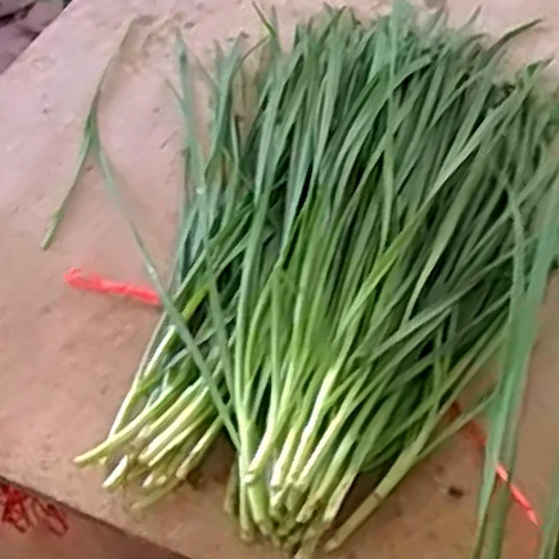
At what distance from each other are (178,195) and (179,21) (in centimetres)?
21.7

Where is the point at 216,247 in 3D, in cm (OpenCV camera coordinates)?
(-4.0, -2.0, 54.0)

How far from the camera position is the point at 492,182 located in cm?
57.5

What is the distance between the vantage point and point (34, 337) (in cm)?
52.6

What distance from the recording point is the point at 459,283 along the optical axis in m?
0.512

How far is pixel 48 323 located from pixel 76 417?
2.96 inches

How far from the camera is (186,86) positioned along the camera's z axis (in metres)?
0.676

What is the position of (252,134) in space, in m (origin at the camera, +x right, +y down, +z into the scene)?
(-0.019, -0.106, 0.616)

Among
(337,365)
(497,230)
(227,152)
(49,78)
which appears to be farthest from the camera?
(49,78)

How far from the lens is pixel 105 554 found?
2.733ft

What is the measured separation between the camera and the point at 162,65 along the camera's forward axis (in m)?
0.693

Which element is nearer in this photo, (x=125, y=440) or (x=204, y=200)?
(x=125, y=440)

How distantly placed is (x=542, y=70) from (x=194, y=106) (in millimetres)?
273

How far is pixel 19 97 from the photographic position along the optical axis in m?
0.662

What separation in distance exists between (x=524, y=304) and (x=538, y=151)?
0.434 ft

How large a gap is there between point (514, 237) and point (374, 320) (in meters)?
0.136

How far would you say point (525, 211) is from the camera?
57.1 centimetres

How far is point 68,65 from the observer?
689 mm

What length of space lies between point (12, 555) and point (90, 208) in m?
0.415

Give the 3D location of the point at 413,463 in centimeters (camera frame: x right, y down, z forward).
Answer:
(6.7, 9.2, 45.9)

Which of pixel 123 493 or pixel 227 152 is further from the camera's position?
pixel 227 152

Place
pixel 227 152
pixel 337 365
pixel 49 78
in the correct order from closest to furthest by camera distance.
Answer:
pixel 337 365, pixel 227 152, pixel 49 78

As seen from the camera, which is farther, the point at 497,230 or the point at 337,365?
the point at 497,230
